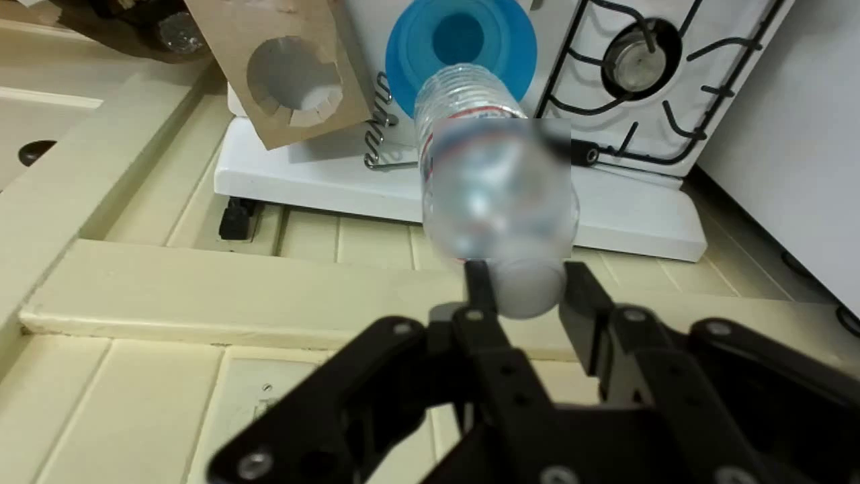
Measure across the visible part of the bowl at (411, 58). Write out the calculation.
True span ≈ 11.9 cm
Opposite edges: (385, 63), (536, 40)
Span in the image = √((536 - 385)² + (63 - 40)²) = 153 px
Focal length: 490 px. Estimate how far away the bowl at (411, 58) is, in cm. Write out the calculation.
Distance from the camera = focal length · true span / span in the image = 490 · 11.9 / 153 = 38.1 cm
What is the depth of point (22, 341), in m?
0.369
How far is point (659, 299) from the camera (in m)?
0.563
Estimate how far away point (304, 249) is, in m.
0.523
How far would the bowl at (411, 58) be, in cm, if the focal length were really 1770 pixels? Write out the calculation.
Distance from the camera = focal length · true span / span in the image = 1770 · 11.9 / 153 = 137.7 cm
